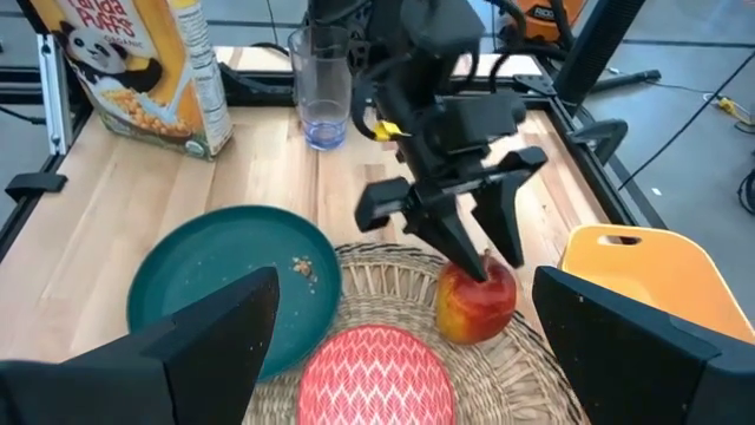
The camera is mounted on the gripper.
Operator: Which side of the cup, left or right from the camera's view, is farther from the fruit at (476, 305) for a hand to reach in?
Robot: left
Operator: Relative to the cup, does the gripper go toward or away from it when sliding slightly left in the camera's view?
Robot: toward
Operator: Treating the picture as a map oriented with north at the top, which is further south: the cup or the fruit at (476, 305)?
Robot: the fruit
